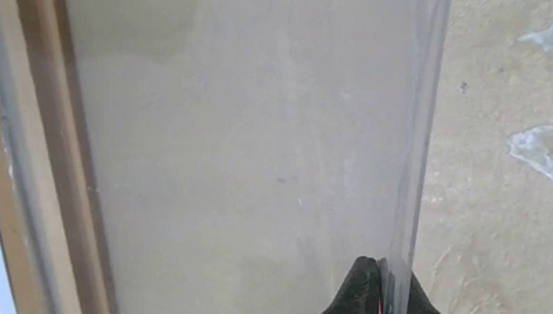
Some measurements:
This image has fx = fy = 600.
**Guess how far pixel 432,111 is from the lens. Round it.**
roughly 22 cm

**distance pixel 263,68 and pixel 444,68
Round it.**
roughly 8 cm

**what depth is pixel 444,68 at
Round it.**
roughly 21 cm

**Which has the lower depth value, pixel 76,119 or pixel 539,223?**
pixel 539,223

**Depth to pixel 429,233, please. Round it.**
roughly 23 cm

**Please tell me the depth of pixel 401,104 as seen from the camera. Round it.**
roughly 22 cm

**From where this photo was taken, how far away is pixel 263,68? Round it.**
roughly 25 cm

